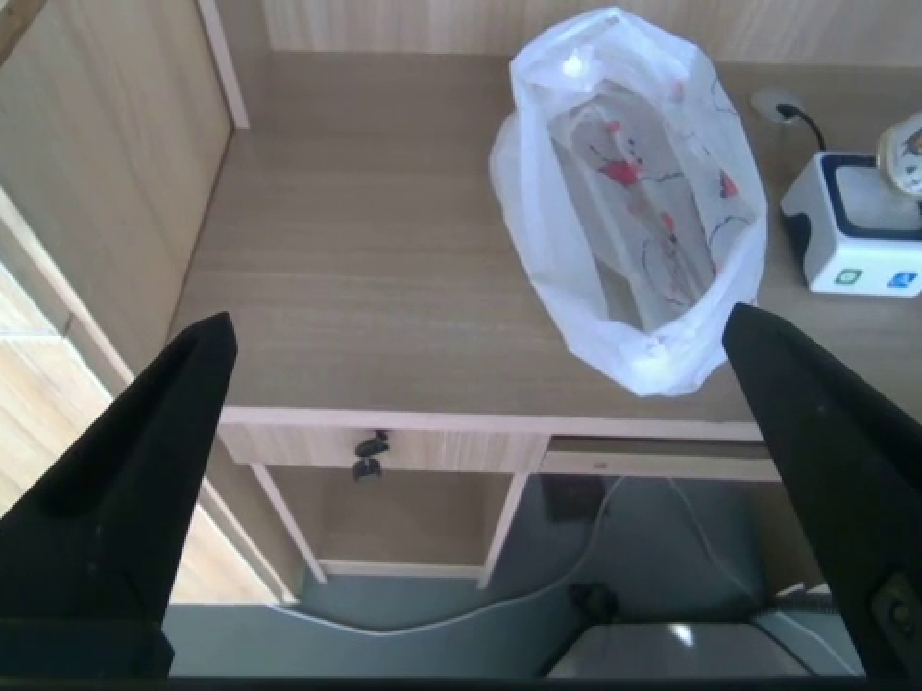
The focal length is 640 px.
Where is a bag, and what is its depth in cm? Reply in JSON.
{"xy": [625, 179], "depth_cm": 60.2}
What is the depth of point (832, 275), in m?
0.524
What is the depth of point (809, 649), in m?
1.036
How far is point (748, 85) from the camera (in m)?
0.701
